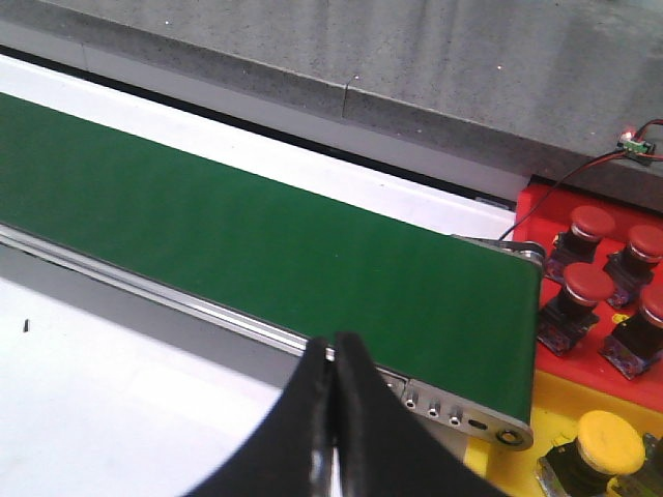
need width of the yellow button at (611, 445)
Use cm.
3.8 cm
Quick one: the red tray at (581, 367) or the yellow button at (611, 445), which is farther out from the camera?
the red tray
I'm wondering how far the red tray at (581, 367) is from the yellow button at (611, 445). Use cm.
14.0 cm
